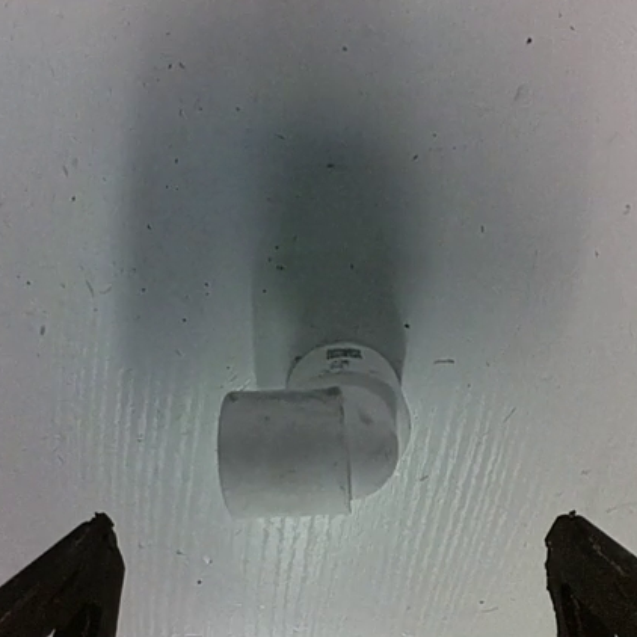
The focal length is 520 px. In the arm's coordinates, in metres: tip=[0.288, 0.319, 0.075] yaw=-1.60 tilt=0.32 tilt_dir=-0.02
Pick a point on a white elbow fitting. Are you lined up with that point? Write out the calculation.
White elbow fitting: at (311, 446)
Where the gripper would land: (340, 500)
Gap right in the image ≈ -0.007 m
Gap up in the image ≈ 0.013 m
Image right, in the arm's axes = (cos(yaw), sin(yaw)) = (cos(-1.60), sin(-1.60)) = (-0.029, -1.000)
Image up, in the arm's axes = (-sin(yaw), cos(yaw)) = (1.000, -0.029)
Move = gap right × image right + gap up × image up = -0.007 × (-0.029, -1.000) + 0.013 × (1.000, -0.029) = (0.013, 0.007) m
New position = tip + move = (0.288, 0.319) + (0.013, 0.007) = (0.301, 0.326) m
Distance to move = √(0.013² + 0.007²) = 0.015 m
Lined up (within 0.02 m)? 0.015 < 0.02, so yes
